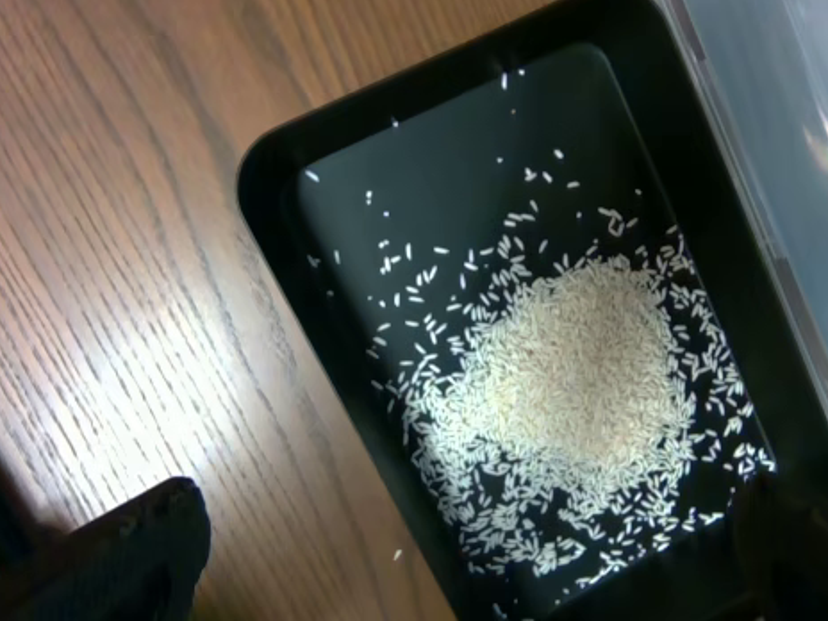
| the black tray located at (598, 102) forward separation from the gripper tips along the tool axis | 0.211 meters. |
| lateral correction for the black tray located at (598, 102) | Right. |
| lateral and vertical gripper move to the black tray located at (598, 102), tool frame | 0.061 meters to the right and 0.037 meters up. |
